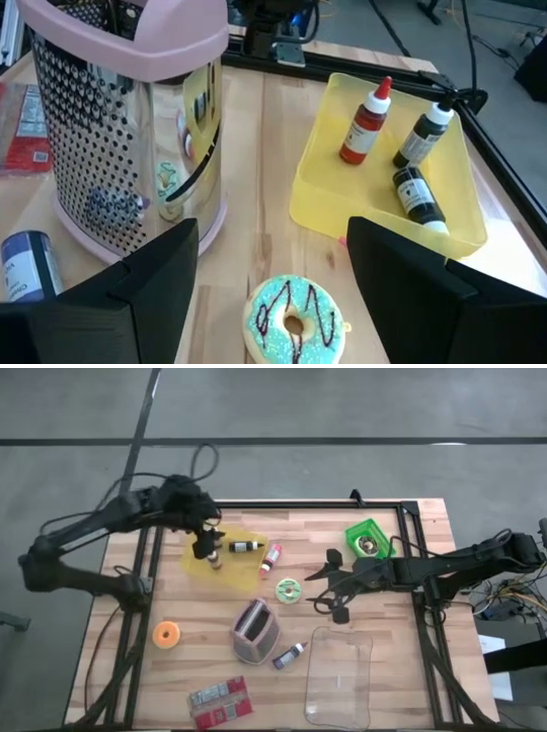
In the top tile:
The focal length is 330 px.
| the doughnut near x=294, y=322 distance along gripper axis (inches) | 5 |
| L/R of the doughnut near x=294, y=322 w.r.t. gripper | right |
